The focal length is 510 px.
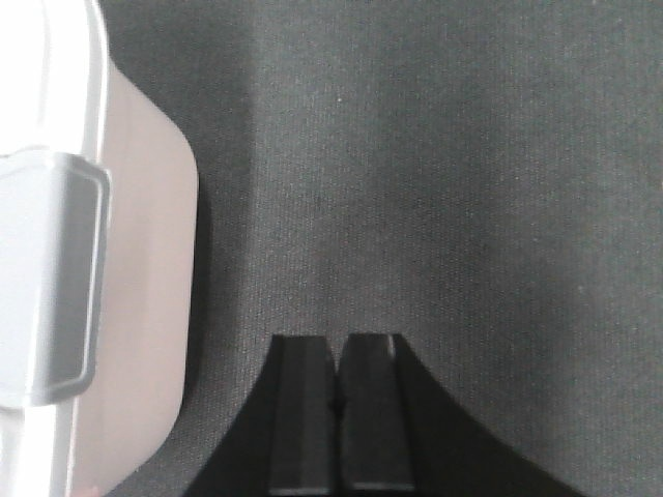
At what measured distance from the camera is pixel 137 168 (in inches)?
7.92

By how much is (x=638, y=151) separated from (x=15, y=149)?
0.278 metres

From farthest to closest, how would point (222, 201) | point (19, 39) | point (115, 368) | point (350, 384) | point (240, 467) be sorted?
point (222, 201) → point (115, 368) → point (19, 39) → point (350, 384) → point (240, 467)

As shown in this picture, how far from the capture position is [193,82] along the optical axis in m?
0.309

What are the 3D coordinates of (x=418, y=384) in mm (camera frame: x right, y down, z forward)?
(16, 28, 93)

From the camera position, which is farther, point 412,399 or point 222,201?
point 222,201

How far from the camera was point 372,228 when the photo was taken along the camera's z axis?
0.920 ft

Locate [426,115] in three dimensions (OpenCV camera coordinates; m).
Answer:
(0.053, -0.065, 0.286)

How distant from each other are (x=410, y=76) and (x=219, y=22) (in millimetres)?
121

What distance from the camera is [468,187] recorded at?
0.276m

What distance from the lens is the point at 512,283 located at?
26.5 cm

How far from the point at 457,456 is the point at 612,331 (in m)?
0.221

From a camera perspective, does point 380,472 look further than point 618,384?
No

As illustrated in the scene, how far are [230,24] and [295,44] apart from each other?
0.141ft

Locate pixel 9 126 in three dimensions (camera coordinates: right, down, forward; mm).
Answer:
(-93, -30, 149)

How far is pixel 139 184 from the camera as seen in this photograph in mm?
202

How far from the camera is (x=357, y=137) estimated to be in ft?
0.948

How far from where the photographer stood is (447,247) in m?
0.273

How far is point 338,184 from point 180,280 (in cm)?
9.9

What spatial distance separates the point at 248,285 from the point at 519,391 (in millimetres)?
151

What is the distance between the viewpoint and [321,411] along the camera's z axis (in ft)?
0.281

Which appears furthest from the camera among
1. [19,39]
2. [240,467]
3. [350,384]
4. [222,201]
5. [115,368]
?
[222,201]

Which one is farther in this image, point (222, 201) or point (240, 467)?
point (222, 201)
